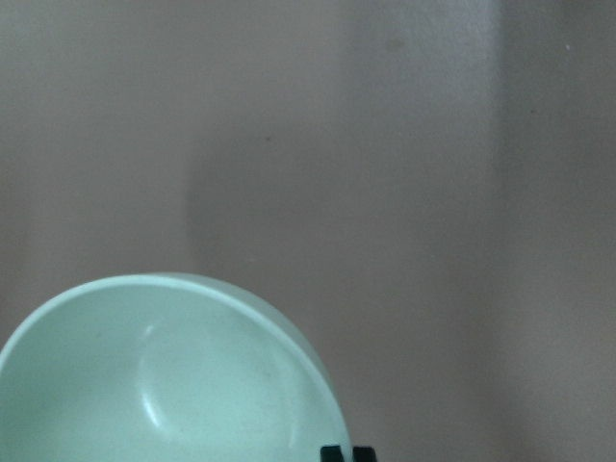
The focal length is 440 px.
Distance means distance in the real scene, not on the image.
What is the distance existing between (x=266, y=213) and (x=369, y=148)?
9.1 cm

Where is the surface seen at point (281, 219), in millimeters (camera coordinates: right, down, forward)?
(-21, -7, 338)

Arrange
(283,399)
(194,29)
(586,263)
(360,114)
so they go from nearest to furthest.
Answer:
(283,399)
(586,263)
(360,114)
(194,29)

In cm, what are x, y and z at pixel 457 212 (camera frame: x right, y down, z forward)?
(10.1, -1.2, 30.2)

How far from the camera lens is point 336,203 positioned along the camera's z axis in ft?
1.070

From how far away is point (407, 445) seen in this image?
311mm

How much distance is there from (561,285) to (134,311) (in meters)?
0.255

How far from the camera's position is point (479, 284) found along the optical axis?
298 millimetres

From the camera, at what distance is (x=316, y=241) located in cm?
33.0

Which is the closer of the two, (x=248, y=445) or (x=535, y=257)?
(x=248, y=445)

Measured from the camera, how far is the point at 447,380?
0.997ft

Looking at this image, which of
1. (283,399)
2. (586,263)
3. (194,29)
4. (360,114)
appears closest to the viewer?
(283,399)

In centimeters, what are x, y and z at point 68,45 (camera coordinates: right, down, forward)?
(-21.4, -16.4, 39.6)

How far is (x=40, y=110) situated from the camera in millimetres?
404

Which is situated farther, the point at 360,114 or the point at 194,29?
the point at 194,29

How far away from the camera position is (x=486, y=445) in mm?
297

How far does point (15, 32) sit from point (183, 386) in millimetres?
390

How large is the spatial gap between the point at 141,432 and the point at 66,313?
6.9cm

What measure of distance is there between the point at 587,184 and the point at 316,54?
8.07 inches

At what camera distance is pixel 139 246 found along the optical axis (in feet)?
1.228

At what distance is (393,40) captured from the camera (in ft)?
1.034

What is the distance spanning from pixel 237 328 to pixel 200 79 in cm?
23.0

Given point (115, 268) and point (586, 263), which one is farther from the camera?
point (115, 268)
